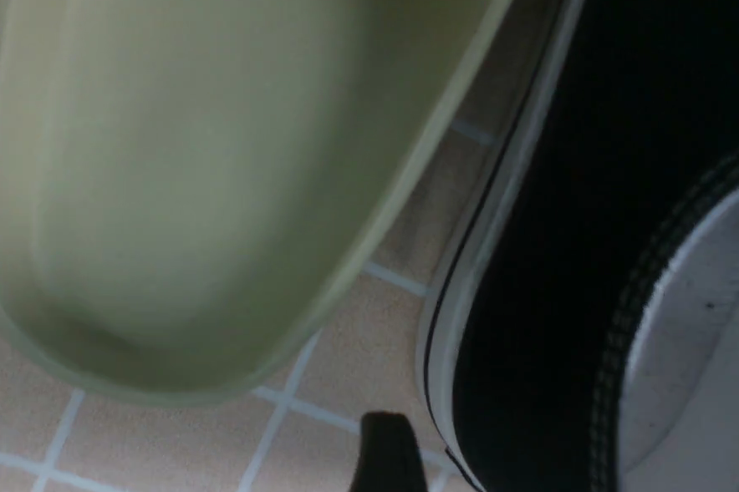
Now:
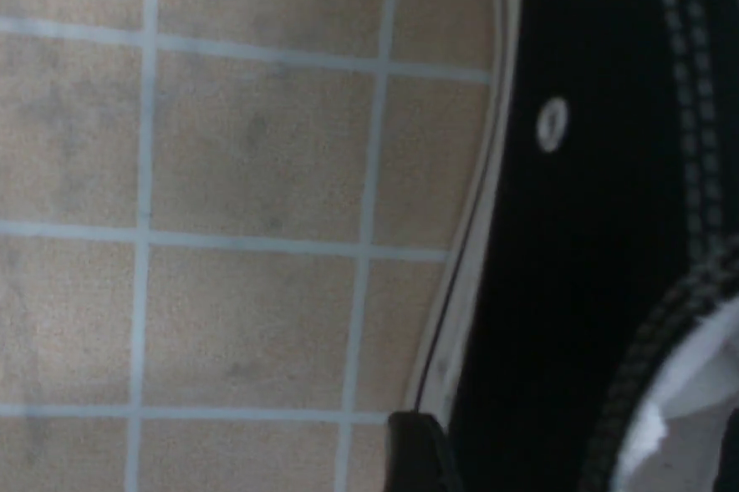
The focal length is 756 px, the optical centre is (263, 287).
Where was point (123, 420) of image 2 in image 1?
hidden
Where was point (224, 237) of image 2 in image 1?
hidden
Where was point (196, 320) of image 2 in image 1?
hidden
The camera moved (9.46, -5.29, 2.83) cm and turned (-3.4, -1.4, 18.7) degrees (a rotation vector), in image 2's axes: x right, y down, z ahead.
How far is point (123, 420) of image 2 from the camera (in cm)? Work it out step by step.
Same point in image 1: hidden, so can't triangulate
Depth by eye ≈ 17.3 cm
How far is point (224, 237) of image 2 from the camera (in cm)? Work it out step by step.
Same point in image 1: hidden, so can't triangulate
Depth by eye ≈ 16.7 cm
